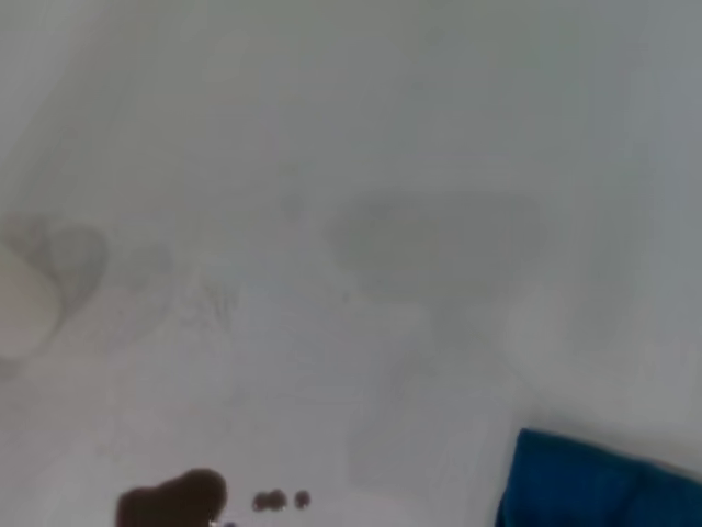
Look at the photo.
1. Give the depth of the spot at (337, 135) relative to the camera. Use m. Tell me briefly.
The depth is 0.371 metres.
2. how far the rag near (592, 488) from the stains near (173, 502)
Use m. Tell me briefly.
roughly 0.191 metres
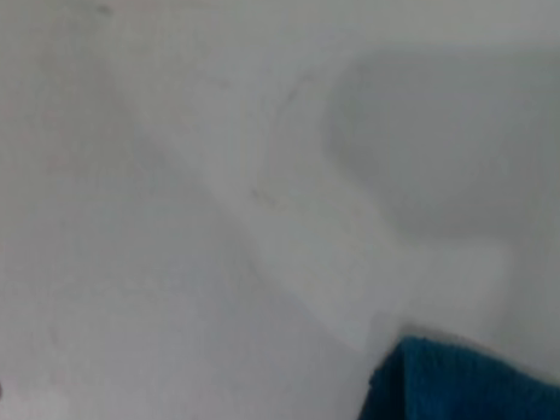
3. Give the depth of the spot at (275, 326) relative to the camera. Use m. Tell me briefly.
The depth is 0.197 metres.
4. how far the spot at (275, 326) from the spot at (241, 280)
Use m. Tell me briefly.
roughly 0.016 metres
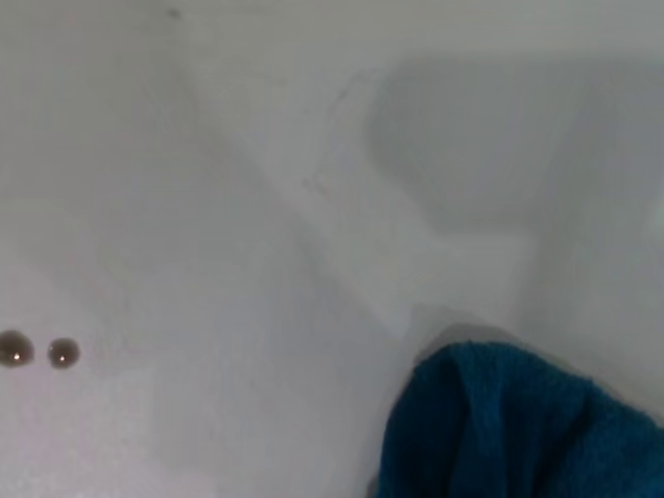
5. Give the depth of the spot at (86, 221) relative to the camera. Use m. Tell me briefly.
The depth is 0.182 metres.
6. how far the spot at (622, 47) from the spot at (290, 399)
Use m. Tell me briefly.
roughly 0.163 metres
